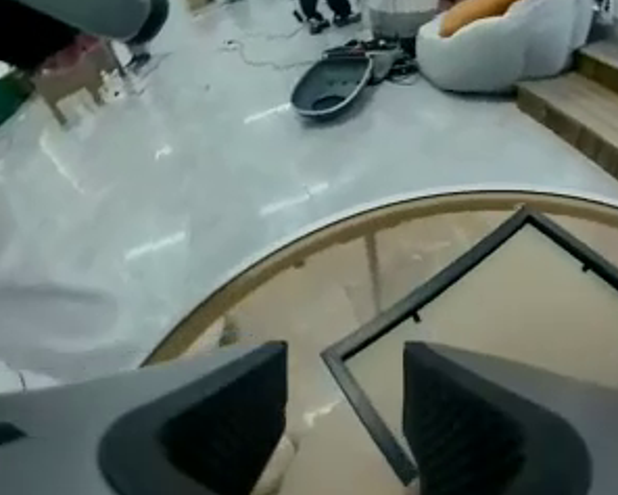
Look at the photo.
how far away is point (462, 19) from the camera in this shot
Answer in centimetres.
That's 90.5 cm.
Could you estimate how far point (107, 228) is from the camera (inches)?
Point (107, 228) sits about 44.5 in away.
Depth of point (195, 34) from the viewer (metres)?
Roughly 3.147 m from the viewpoint.
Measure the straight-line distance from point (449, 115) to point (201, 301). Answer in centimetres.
I get 114.5 cm.
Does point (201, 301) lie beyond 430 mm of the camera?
No
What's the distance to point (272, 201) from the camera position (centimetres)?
I'd say 99.9 cm.
